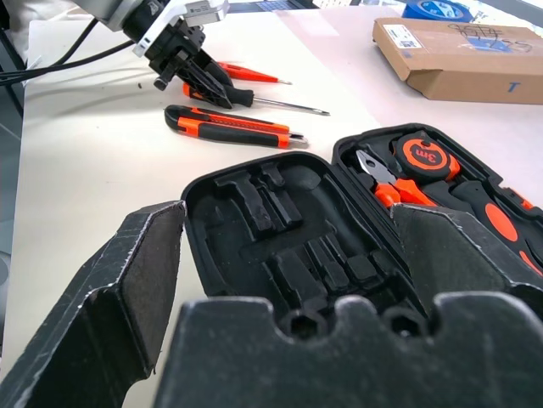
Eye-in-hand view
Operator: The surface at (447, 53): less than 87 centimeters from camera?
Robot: Yes
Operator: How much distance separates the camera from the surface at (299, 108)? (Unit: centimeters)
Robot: The camera is 40.3 centimeters from the surface at (299, 108).
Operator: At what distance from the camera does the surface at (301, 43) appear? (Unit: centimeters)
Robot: 52.1 centimeters from the camera.
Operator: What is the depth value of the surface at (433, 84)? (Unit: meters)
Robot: Estimated at 0.432 meters.
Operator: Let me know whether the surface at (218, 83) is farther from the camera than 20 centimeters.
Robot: Yes
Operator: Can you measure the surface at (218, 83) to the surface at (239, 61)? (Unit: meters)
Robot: Somewhere around 0.107 meters.
